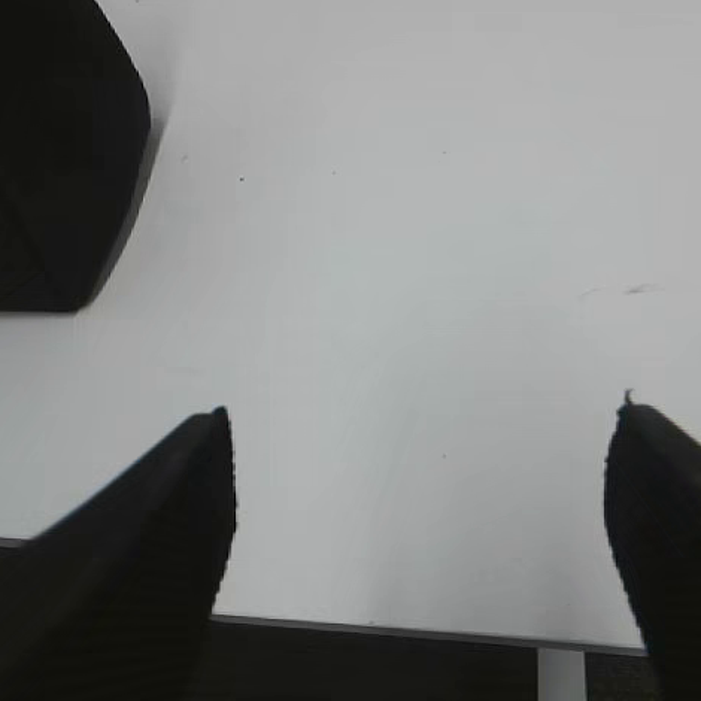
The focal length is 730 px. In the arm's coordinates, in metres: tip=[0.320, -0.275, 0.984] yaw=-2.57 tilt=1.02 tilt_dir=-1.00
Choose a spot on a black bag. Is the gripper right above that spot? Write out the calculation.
Black bag: at (49, 120)
Where the gripper would land: (414, 669)
Error right in the image: about -0.164 m
Error up in the image: about 0.218 m
Image right, in the arm's axes = (cos(yaw), sin(yaw)) = (cos(-2.57), sin(-2.57)) = (-0.841, -0.541)
Image up, in the arm's axes = (-sin(yaw), cos(yaw)) = (0.541, -0.841)
Move = error right * image right + error up * image up = -0.164 * (-0.841, -0.541) + 0.218 * (0.541, -0.841) = (0.256, -0.095) m
Target = tip + move = (0.320, -0.275) + (0.256, -0.095) = (0.576, -0.370) m
Length of the move = sqrt(0.256^2 + (-0.095)^2) = 0.273 m
Lined up (within 0.02 m)? 0.273 >= 0.02, so no
